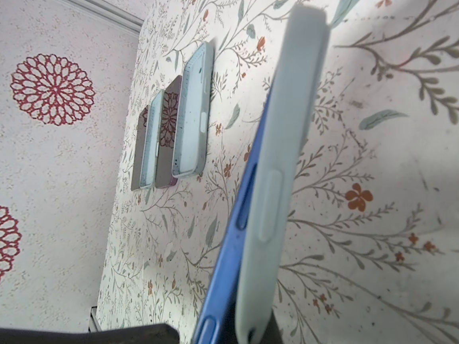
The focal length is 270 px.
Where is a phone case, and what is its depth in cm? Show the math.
Position in the image: (192, 111)
Endpoints: (187, 176), (199, 46)
Size in pixels = √((199 - 187)² + (176 - 46)²) = 131 px
Real size ≈ 15.4 cm
Depth = focal length · real size / size in pixels = 270 · 15.4 / 131 = 31.7 cm
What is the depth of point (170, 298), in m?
0.307
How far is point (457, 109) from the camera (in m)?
0.112
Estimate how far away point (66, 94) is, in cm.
68.8
